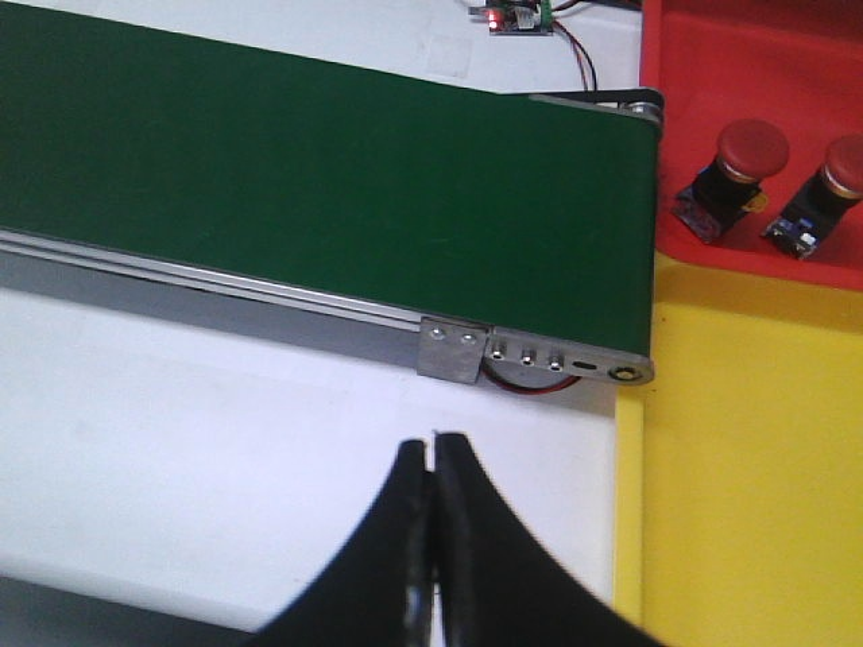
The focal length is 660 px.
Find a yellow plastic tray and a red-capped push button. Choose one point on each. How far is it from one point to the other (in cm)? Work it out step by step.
Yellow plastic tray: at (747, 417), depth ~ 37.5 cm
Red-capped push button: at (750, 144), depth ~ 36.3 cm
Gap across the image ~ 15.0 cm
Depth gap = 37.5 - 36.3 = 1.2 cm
Straight-line distance = sqrt(gap across the image**2 + depth gap**2) = sqrt(15.0**2 + 1.2**2) = 15.0 cm
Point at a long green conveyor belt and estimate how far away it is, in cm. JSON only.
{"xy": [304, 182], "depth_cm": 35.0}
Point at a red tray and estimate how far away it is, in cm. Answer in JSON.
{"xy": [780, 61], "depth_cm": 50.1}
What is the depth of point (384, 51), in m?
0.49
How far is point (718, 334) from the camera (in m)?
0.40
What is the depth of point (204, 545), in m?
0.33
